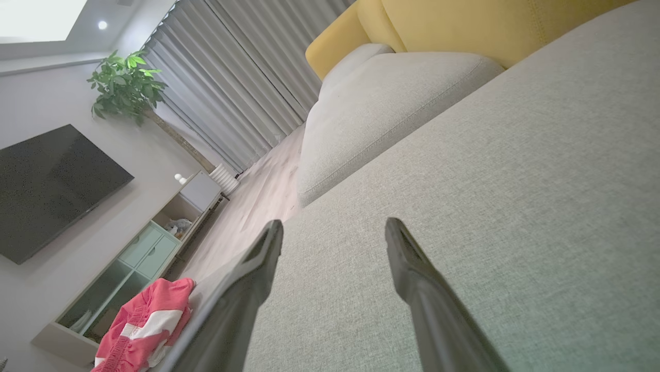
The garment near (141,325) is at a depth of 0.4 m.
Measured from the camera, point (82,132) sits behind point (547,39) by 2.0 m.
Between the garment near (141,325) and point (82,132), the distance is 3.0 m.
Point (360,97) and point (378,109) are 0.2 m apart.
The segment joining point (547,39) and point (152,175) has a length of 3.4 m.
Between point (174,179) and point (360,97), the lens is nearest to point (360,97).
